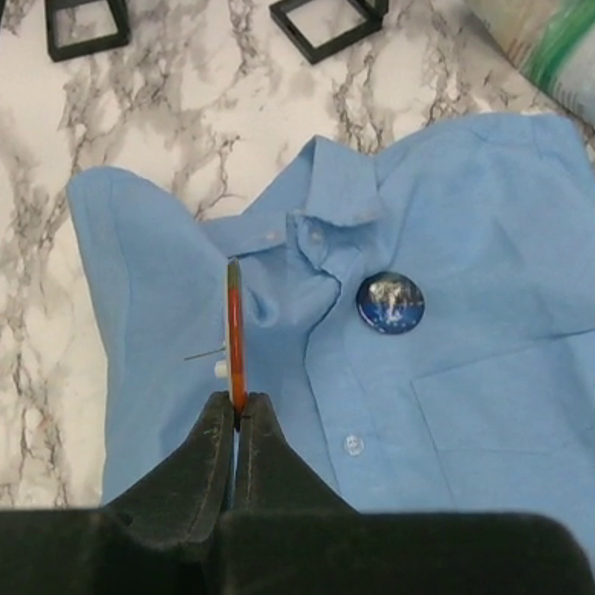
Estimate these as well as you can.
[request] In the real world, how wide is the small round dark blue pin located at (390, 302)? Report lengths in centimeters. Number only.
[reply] 4.4
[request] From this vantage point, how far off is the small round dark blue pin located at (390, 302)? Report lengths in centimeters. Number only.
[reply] 38.6
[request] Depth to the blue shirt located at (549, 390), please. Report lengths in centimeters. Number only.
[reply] 34.2
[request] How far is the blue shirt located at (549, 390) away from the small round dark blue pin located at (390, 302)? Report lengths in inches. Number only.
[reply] 4.2
